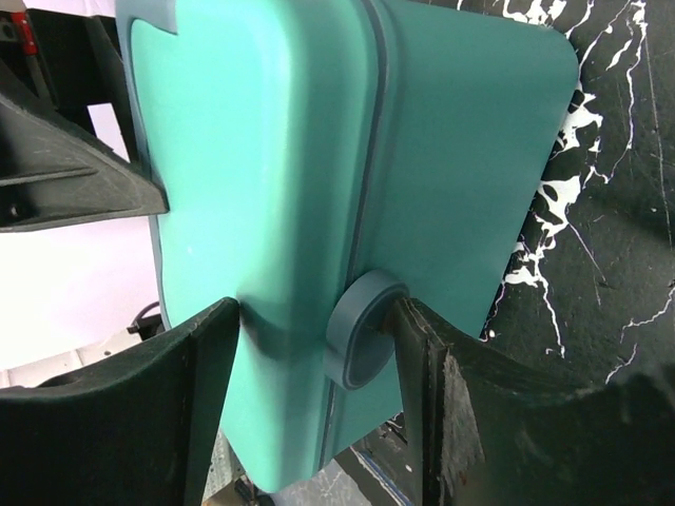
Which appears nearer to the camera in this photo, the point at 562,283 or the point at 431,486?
the point at 431,486

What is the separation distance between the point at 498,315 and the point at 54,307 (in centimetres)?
72.5

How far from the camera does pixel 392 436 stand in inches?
14.68

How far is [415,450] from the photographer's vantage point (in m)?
0.115

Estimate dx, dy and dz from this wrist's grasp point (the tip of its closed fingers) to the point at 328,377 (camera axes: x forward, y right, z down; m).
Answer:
(0.008, 0.004, 0.029)

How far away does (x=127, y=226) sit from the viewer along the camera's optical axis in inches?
27.91

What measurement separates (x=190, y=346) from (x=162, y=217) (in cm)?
12.8

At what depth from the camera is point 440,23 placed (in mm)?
128

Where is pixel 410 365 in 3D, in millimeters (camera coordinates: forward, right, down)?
(119, 21, 31)

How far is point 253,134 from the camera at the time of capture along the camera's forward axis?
4.37 inches

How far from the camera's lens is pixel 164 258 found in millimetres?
225

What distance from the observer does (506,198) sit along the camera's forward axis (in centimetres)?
18.5

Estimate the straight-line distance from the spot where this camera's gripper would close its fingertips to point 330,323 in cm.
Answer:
1.2

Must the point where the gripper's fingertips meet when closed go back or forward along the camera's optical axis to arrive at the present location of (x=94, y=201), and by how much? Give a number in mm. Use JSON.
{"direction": "forward", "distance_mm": 48}

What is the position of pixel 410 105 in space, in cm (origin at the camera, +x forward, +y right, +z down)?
(12.1, 2.1, -4.4)

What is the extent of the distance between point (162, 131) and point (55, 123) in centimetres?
5.5

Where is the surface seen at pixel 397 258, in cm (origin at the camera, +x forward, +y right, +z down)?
(15.1, 2.1, 0.1)

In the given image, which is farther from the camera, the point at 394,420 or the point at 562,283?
the point at 394,420

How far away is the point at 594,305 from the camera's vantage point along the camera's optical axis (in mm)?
201

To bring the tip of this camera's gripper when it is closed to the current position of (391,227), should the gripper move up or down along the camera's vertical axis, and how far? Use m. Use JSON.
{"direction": "up", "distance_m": 0.027}

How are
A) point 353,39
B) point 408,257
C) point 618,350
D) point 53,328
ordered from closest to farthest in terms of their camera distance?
point 353,39
point 408,257
point 618,350
point 53,328

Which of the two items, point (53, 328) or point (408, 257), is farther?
point (53, 328)

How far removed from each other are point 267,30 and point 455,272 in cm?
12.8

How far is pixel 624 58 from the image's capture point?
0.549 feet

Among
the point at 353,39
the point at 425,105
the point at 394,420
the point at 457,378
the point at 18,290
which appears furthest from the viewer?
the point at 18,290

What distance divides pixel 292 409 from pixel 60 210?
0.494ft

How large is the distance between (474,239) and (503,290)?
7.3 centimetres
